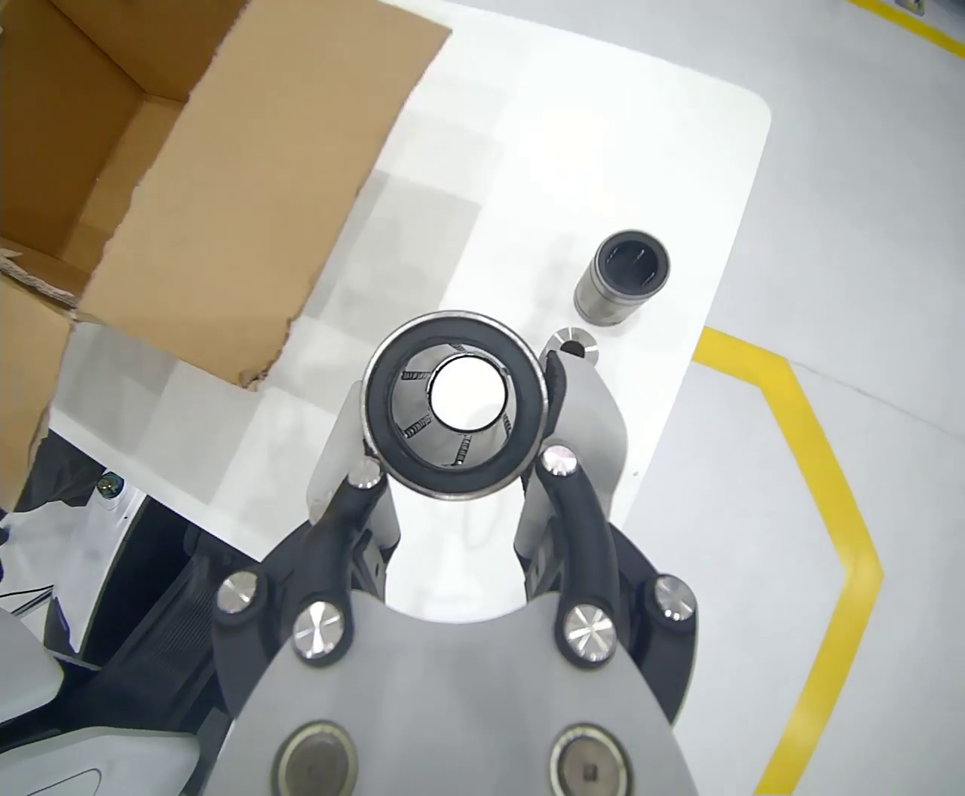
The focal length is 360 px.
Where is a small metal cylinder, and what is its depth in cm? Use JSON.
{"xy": [628, 269], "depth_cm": 28.0}
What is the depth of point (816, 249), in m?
0.890
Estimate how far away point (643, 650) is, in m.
0.062
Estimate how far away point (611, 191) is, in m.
0.317
